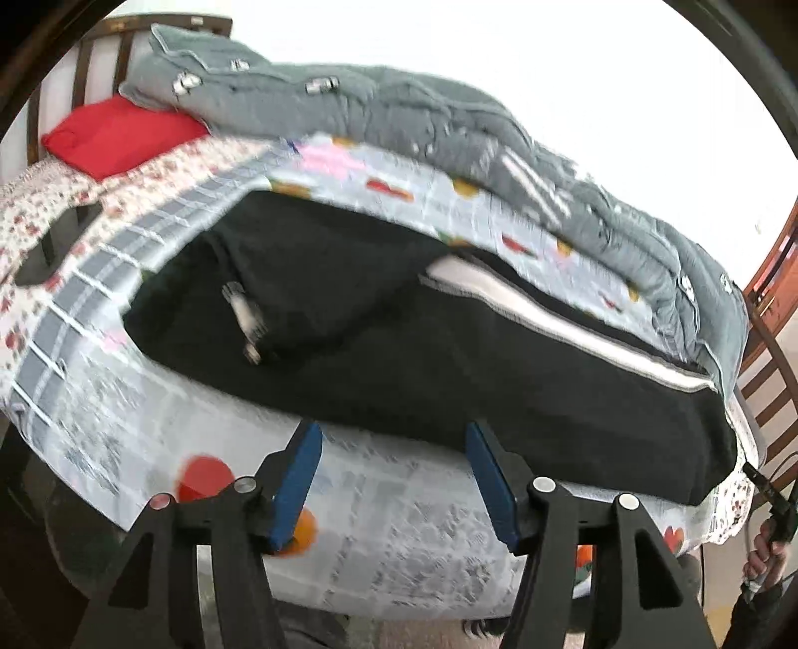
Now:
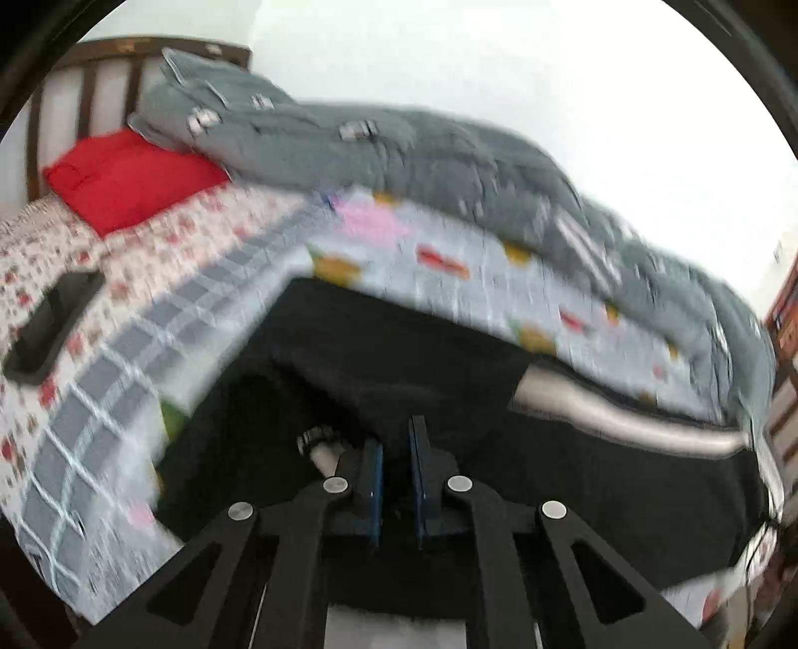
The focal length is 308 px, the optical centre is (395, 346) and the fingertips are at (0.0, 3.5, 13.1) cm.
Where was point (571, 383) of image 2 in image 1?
[492, 275]
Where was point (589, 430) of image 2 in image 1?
[507, 313]
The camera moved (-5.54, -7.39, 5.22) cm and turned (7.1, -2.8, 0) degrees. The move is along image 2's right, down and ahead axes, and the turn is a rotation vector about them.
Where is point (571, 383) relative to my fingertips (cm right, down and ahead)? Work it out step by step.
Same point in image 1: (492, 275)
Lens distortion: too large to triangulate
Estimated depth ≈ 25.4 cm
Right of the camera ≈ 16.6 cm
Down from the camera ≈ 3.5 cm
From the fingertips = (right, down, depth) - fingertips = (16.6, 3.5, 25.4) - (0.0, 3.5, 13.1) = (16.6, 0.0, 12.3) cm
Would closing now pinch that exact spot? no
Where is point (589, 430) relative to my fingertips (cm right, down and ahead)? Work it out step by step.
Same point in image 1: (507, 313)
Lens distortion: too large to triangulate
Estimated depth ≈ 22.2 cm
Right of the camera ≈ 16.9 cm
Down from the camera ≈ 7.3 cm
From the fingertips = (right, down, depth) - fingertips = (16.9, 7.3, 22.2) - (0.0, 3.5, 13.1) = (16.9, 3.8, 9.1) cm
Would closing now pinch that exact spot? no
